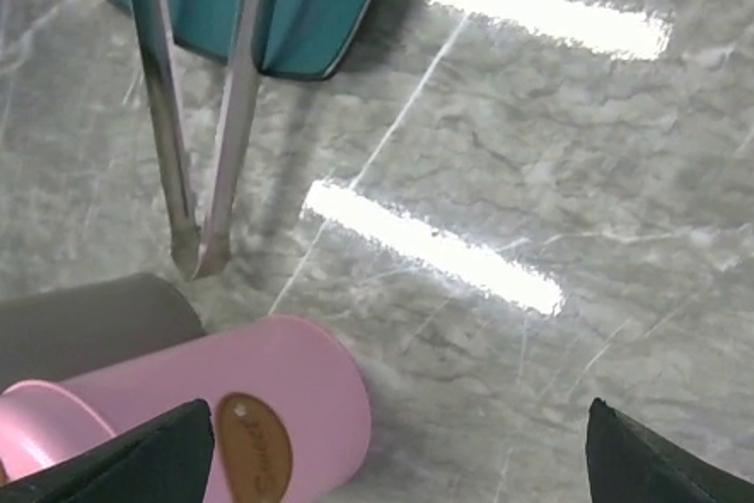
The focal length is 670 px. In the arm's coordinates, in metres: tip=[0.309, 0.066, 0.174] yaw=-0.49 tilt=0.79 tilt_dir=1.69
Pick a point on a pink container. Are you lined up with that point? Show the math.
Pink container: pixel (282, 389)
Spot straight below the gripper: (603, 296)
Offset right in the image ≈ -0.132 m
Offset up in the image ≈ -0.048 m
Image right, in the arm's axes = (cos(yaw), sin(yaw)) = (cos(-0.49), sin(-0.49)) = (0.882, -0.471)
Image up, in the arm's axes = (-sin(yaw), cos(yaw)) = (0.471, 0.882)
Move = offset right × image right + offset up × image up = -0.132 × (0.882, -0.471) + (-0.048) × (0.471, 0.882) = (-0.139, 0.020) m
Goal = tip + move = (0.309, 0.066) + (-0.139, 0.020) = (0.170, 0.086) m
Length of the move = √((-0.139)² + 0.020²) = 0.140 m
Lined up (within 0.02 m)? 0.140 ≥ 0.02, so no
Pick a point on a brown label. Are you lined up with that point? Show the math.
Brown label: pixel (253, 437)
Spot straight below the gripper: (603, 296)
Offset right in the image ≈ -0.123 m
Offset up in the image ≈ -0.059 m
Image right, in the arm's axes = (cos(yaw), sin(yaw)) = (cos(-0.49), sin(-0.49)) = (0.882, -0.471)
Image up, in the arm's axes = (-sin(yaw), cos(yaw)) = (0.471, 0.882)
Move = offset right × image right + offset up × image up = -0.123 × (0.882, -0.471) + (-0.059) × (0.471, 0.882) = (-0.136, 0.006) m
Goal = tip + move = (0.309, 0.066) + (-0.136, 0.006) = (0.173, 0.072) m
Length of the move = √((-0.136)² + 0.006²) = 0.136 m
Lined up (within 0.02 m)? 0.136 ≥ 0.02, so no
